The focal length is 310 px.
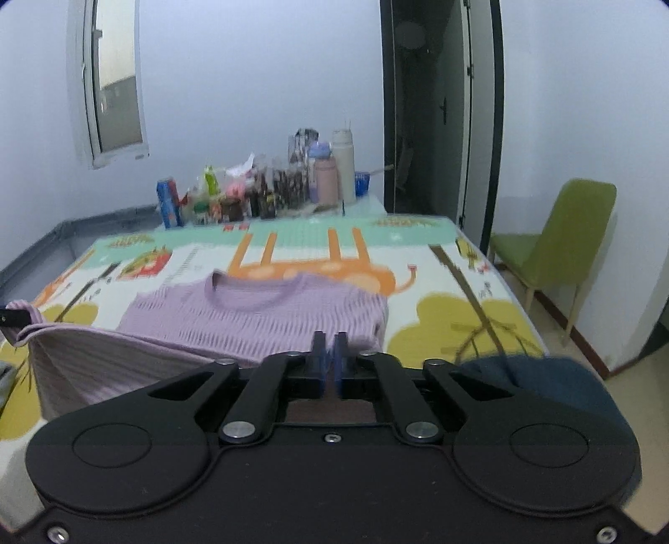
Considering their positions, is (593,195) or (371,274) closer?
(371,274)

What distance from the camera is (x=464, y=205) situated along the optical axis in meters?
2.118

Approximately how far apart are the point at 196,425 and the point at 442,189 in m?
2.723

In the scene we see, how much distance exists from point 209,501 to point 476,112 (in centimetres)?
216.3

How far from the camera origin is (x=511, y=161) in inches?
63.45

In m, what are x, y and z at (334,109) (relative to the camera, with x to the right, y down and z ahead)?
(0.007, -0.769, 1.467)

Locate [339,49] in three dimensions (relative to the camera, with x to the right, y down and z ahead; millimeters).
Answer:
(33, -1062, 1318)

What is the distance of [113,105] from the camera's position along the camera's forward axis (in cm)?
141.5

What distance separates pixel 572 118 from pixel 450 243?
1210 mm

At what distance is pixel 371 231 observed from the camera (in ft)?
2.652

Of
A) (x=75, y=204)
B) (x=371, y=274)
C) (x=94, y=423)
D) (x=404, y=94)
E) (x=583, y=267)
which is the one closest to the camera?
(x=94, y=423)

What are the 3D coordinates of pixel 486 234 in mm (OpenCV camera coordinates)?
(1010, -167, 1879)

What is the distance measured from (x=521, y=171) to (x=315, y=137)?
134.3 cm

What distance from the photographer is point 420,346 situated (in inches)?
16.50

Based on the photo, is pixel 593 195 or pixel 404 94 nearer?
pixel 593 195

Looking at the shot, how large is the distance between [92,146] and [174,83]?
77.6 cm

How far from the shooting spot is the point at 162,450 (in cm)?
4.2

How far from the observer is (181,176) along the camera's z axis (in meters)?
1.554

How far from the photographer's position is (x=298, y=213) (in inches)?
37.81

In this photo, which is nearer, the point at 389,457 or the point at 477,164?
the point at 389,457

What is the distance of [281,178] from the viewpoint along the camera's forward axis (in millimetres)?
941

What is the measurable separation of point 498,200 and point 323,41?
1.392 meters

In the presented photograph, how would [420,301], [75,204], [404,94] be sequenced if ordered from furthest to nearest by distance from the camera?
[404,94], [75,204], [420,301]
